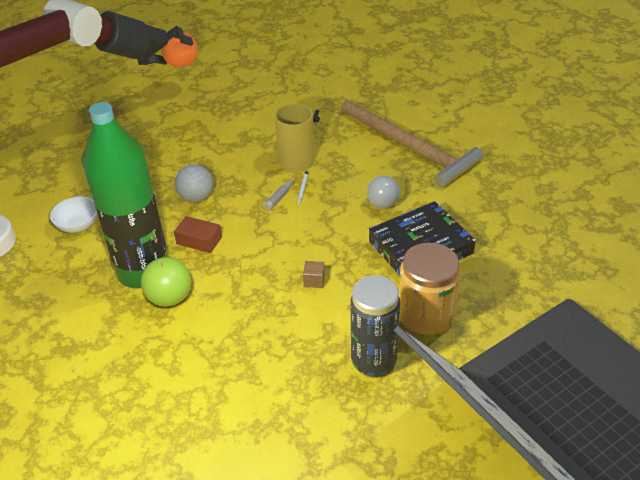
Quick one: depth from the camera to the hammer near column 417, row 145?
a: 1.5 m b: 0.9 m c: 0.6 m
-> a
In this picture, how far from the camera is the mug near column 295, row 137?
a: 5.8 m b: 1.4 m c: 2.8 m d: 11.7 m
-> b
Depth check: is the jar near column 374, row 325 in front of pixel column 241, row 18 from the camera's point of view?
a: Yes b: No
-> a
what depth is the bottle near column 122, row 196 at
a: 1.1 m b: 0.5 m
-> a
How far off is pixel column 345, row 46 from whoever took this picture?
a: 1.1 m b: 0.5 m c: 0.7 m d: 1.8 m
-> d
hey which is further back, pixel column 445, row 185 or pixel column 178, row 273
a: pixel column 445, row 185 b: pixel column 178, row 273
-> a
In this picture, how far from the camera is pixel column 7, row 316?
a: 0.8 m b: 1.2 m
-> b
